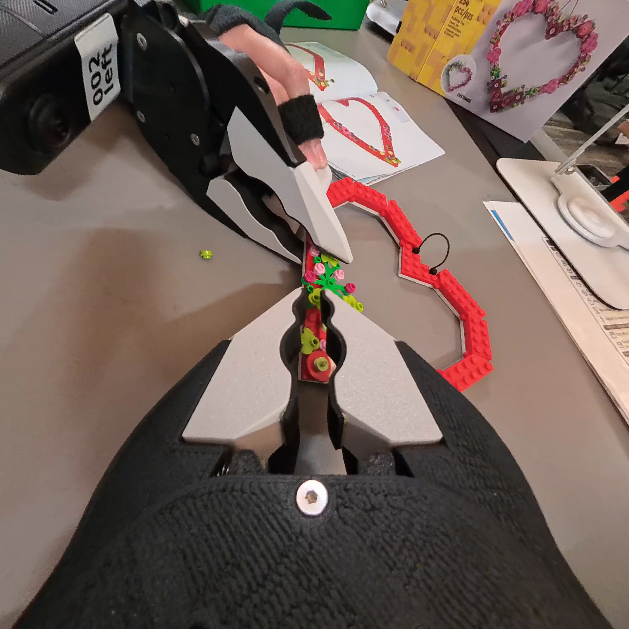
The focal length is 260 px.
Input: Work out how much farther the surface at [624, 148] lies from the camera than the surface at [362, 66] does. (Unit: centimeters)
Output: 248.9cm
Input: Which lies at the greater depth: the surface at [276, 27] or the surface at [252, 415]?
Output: the surface at [276, 27]
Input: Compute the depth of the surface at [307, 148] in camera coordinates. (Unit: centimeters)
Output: 16.3cm
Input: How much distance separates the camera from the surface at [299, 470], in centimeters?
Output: 13.7cm
